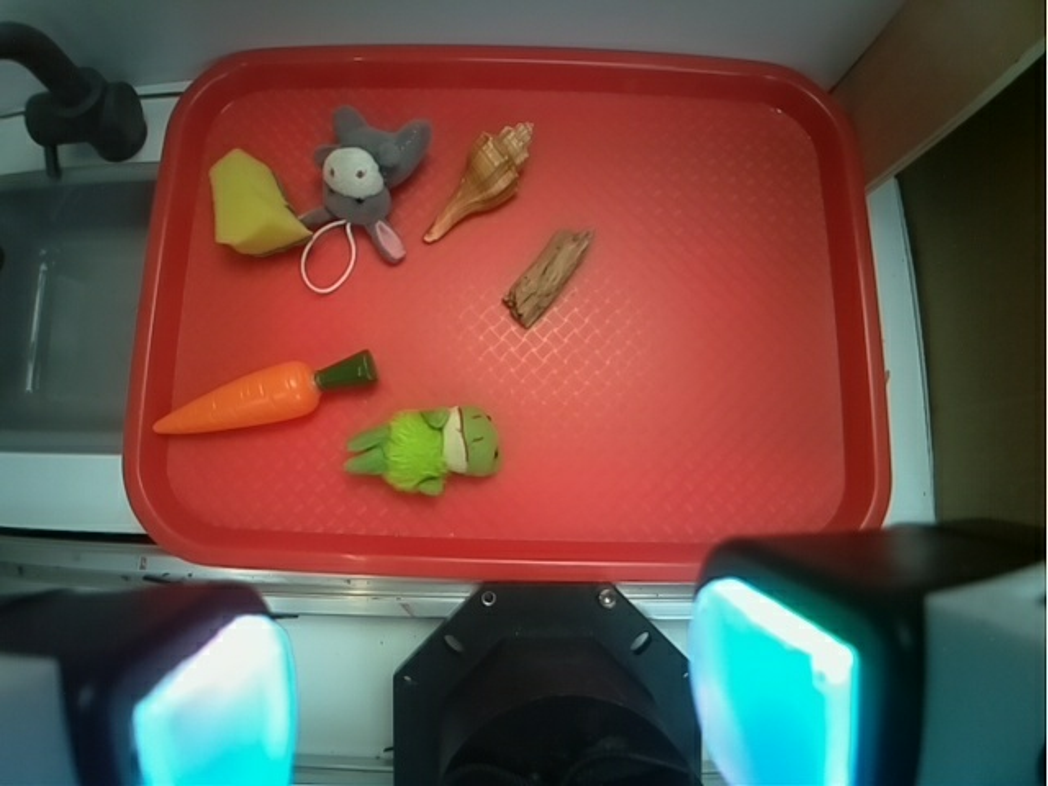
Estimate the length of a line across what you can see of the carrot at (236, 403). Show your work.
Physical size ≈ 12.7 cm
Opposite edges: (154, 424), (373, 369)
Size in the image = √((373 - 154)² + (424 - 369)²) = 226 px
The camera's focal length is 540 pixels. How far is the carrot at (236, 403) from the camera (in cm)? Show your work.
Depth = focal length · physical size / size in the image = 540 · 12.7 / 226 = 30.3 cm
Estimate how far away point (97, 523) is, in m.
0.30
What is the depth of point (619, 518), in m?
0.30
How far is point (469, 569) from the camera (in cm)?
28.4
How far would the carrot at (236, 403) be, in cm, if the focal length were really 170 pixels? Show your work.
Depth = focal length · physical size / size in the image = 170 · 12.7 / 226 = 9.6 cm
